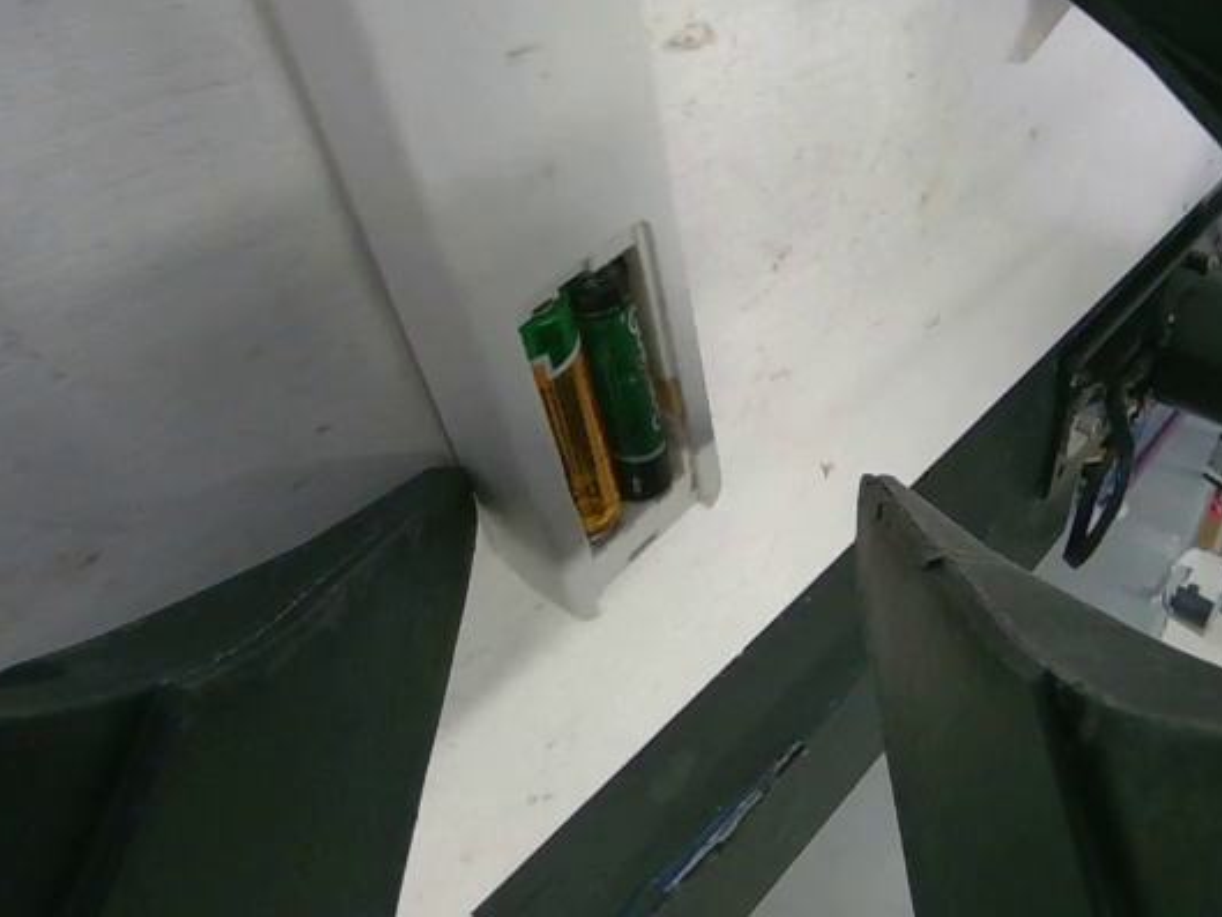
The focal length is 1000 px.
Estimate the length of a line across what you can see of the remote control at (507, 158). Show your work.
Real size ~ 3.9 cm
Edges: (356, 224), (655, 95)
Size in pixels = sqrt((655 - 356)**2 + (224 - 95)**2) = 326 px
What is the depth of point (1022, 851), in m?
0.072
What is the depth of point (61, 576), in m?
0.111
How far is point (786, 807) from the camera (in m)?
0.313
